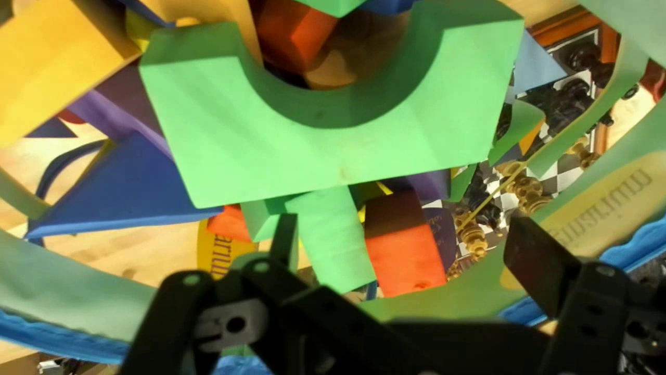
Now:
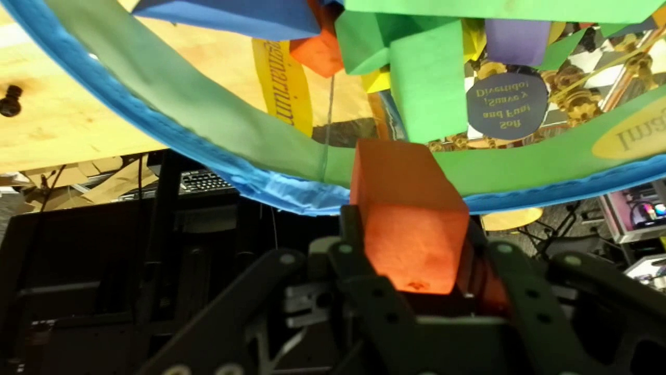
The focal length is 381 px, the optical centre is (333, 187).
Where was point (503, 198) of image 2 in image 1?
hidden
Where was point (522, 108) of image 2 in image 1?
[439, 241]
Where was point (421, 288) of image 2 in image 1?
out of view
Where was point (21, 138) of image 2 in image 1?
hidden
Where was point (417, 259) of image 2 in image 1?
out of view
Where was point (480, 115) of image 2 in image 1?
hidden
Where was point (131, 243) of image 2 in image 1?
out of view
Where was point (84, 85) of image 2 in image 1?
out of view
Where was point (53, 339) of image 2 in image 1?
out of view
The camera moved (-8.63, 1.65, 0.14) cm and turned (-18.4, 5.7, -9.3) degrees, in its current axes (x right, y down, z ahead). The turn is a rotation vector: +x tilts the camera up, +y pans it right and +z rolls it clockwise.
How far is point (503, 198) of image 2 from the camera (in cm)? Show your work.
Match in image 1: hidden, so can't triangulate
Depth by eye ≈ 24.0 cm
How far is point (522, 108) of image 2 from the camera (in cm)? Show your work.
Match in image 1: (439, 241)
Lens distortion: small
Corrected for the turn = (439, 241) rotated by (18.4, -5.7, 9.3) degrees = (399, 131)
Parallax in x = 399 - 522 = -123 px
Pixels from centre = 399 - 333 = 66 px
Depth = (focal length × move right - pixels from centre × move ahead) / parallax = (381 × (-8.63) - 66 × 0.14) / (-123) = (-3288.03 - 9.24) / (-123) = -3297.27 / (-123) = 26.8 cm
